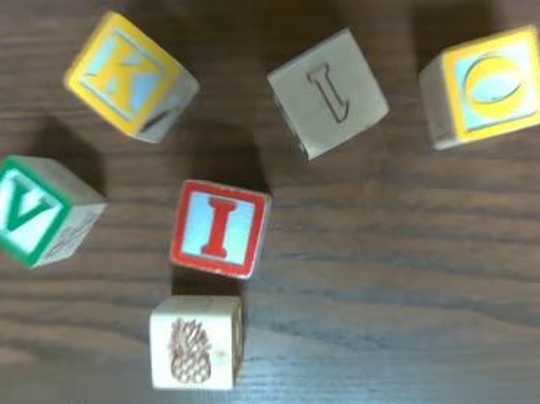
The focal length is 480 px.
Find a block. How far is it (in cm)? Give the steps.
Location: (328, 93)
Opposite edges: (305, 53), (353, 136)
Apparent span = √((353 − 305)² + (136 − 53)²) = 96 px
True span ≈ 3.1 cm
Distance from the camera = focal length × true span ÷ apparent span = 480 × 3.1 ÷ 96 = 15.5 cm
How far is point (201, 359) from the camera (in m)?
0.175
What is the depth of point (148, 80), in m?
0.160
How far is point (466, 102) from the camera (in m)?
0.153
